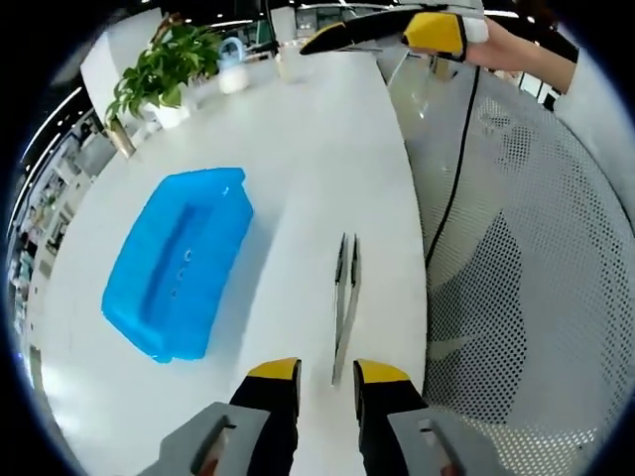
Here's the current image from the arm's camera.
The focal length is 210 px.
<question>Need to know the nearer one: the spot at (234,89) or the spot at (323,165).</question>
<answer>spot at (323,165)</answer>
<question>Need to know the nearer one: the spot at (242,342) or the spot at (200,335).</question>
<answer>spot at (200,335)</answer>
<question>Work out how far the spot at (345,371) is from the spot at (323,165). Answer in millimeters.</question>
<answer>219</answer>
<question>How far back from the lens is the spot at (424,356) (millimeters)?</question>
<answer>136</answer>
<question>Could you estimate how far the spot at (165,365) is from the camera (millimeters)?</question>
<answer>132</answer>
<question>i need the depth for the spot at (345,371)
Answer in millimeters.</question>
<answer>136</answer>
